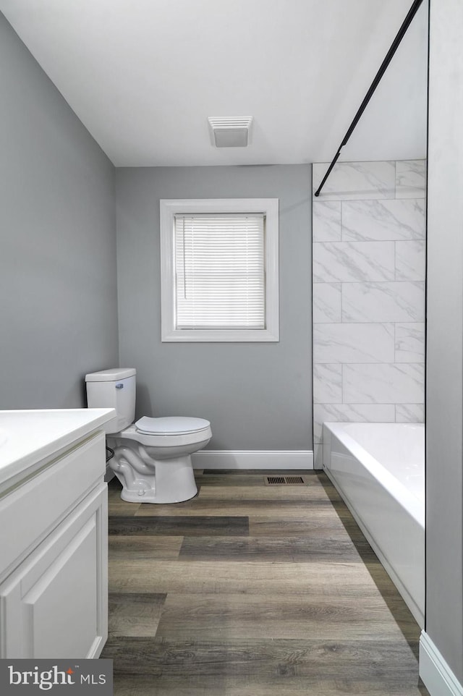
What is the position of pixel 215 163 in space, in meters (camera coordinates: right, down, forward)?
(-0.12, -1.40, 3.19)

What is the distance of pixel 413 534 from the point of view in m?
1.49

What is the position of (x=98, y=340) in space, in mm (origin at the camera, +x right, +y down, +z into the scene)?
(-895, -51, 2818)

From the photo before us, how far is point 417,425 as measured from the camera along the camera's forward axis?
3.11 metres

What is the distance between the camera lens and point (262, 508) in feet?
8.36

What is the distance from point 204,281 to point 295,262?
72 centimetres

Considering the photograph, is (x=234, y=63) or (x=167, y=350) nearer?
(x=234, y=63)

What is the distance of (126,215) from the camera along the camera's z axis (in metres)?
3.26

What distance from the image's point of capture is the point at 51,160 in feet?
6.99

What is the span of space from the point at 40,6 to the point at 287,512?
270 cm

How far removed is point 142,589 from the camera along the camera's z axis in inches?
68.1

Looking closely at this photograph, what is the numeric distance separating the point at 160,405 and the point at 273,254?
1.46 meters

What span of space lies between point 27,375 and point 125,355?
140 cm

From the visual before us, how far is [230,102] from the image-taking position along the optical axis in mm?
2354

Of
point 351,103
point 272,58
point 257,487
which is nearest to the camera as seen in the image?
point 272,58

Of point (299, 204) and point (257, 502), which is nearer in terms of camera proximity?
point (257, 502)

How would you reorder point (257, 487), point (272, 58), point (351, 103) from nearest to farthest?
point (272, 58)
point (351, 103)
point (257, 487)

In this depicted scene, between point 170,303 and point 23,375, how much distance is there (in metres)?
1.54

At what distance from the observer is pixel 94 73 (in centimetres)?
210

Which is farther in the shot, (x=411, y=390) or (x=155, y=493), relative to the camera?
(x=411, y=390)

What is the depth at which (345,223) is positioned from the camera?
321cm

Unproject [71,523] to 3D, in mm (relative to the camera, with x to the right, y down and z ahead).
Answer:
(-395, 432, 1035)

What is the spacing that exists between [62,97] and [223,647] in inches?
105
